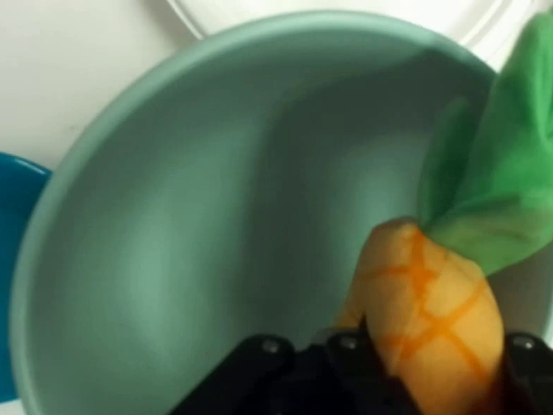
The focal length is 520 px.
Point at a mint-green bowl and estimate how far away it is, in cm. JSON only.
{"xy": [230, 180], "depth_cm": 19.3}
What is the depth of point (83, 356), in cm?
15.7
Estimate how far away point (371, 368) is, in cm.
11.7
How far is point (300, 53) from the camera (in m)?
0.145
